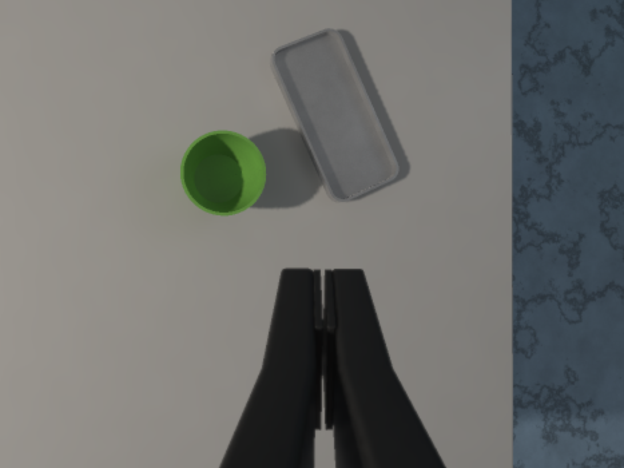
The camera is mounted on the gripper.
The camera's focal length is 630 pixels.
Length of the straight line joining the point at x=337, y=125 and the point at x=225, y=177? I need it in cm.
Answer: About 9 cm
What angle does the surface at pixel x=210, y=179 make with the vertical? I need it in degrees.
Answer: About 90 degrees
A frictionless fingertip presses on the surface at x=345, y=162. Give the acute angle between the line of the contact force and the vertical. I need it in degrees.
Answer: About 0 degrees
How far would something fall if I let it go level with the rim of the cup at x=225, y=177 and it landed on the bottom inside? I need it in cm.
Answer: About 4 cm
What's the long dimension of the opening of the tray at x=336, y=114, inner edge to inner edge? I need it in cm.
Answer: About 12 cm
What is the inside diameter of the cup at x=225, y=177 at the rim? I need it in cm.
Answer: About 5 cm
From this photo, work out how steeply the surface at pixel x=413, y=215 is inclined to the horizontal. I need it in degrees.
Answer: About 0 degrees
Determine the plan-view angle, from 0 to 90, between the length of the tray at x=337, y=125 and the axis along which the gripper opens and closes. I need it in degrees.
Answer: About 65 degrees
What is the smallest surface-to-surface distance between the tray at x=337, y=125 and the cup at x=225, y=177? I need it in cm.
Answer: About 5 cm
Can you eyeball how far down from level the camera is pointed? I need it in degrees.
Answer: About 76 degrees
